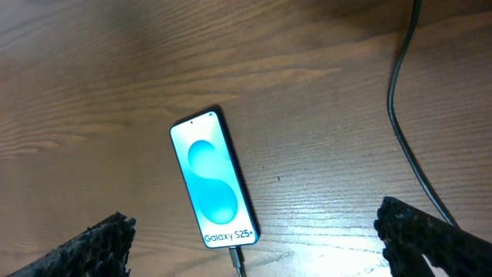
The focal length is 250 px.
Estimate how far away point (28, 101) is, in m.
0.438
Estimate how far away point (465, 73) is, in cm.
19.5
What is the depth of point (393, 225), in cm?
8.0
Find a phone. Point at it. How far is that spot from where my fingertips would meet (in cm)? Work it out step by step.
Where the fingertips would meet: at (243, 229), depth ≈ 9.5 cm
Phone: at (201, 137), depth ≈ 29.0 cm
Forward = object depth - fingertip depth = 29.0 - 9.5 = 19.5 cm
Right of the fingertips ≈ -4.9 cm
Down from the fingertips ≈ -3.5 cm
Total distance = sqrt(forward^2 + right^2 + down^2) = sqrt(19.5^2 + (-4.9)^2 + (-3.5)^2) = 20.4 cm
